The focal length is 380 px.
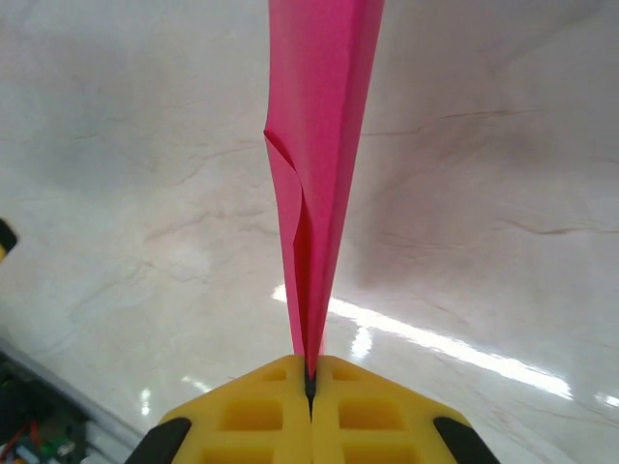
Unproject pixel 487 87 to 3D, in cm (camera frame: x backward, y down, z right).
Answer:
(-15.7, -6.1, 7.6)

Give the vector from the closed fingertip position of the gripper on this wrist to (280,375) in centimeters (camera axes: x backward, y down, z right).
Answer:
(1.4, -0.5, -0.6)

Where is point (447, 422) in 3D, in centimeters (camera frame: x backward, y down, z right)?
(-6.0, 3.0, 2.3)

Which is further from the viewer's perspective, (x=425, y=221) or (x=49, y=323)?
(x=49, y=323)

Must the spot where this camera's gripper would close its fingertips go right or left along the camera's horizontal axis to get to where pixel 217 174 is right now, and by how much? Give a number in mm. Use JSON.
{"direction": "left", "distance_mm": 55}

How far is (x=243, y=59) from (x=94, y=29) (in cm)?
12.9

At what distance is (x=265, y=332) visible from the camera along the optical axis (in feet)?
0.770

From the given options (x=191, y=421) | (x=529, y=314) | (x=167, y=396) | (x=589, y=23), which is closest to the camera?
(x=191, y=421)

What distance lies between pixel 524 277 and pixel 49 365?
16.26 inches

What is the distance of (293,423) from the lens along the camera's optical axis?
0.200ft

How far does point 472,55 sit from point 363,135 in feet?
0.186

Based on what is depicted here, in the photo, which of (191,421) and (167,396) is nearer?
(191,421)

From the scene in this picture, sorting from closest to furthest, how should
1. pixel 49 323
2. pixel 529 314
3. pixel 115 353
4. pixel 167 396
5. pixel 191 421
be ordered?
pixel 191 421 < pixel 529 314 < pixel 167 396 < pixel 115 353 < pixel 49 323

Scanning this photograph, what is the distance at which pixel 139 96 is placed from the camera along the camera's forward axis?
24.9 cm

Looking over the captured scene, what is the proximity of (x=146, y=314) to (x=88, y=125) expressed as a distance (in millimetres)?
147

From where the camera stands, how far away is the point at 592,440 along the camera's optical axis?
0.533 ft

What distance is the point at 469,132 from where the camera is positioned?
164 mm

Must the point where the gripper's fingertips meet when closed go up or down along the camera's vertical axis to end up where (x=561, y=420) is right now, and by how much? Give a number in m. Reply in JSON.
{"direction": "down", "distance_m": 0.047}

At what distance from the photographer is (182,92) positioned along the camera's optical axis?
23.2 cm

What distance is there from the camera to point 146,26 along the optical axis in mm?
237

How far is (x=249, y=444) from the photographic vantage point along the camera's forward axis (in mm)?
56

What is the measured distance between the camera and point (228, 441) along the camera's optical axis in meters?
0.057

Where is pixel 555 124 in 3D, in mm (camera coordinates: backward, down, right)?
(-149, -43, 99)

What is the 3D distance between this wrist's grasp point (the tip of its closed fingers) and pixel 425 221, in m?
0.110

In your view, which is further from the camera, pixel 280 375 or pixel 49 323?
pixel 49 323

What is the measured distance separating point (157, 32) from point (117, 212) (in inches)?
5.01

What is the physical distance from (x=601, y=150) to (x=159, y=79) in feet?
0.774
